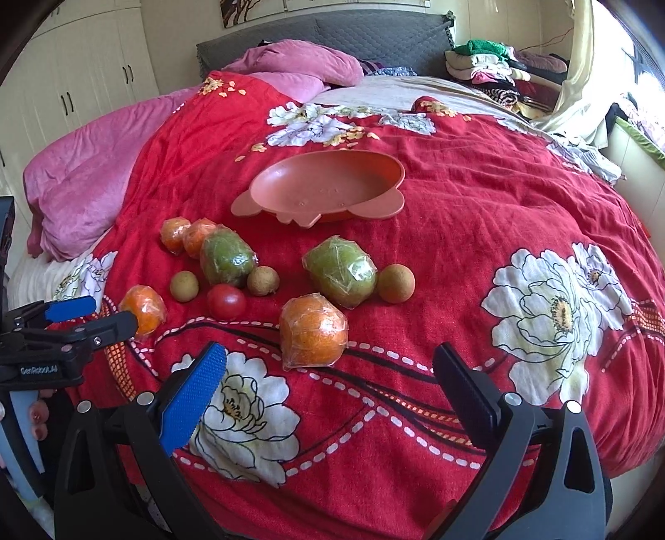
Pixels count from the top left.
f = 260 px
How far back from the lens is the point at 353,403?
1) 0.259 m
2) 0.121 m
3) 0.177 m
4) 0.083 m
2
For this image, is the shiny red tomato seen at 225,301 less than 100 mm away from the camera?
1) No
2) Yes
1
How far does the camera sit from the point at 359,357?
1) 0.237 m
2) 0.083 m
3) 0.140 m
3
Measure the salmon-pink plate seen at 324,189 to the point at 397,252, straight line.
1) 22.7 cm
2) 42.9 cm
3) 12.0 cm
3
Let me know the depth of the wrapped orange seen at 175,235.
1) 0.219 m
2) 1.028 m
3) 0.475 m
1
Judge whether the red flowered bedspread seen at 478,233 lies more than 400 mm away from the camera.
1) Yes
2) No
2
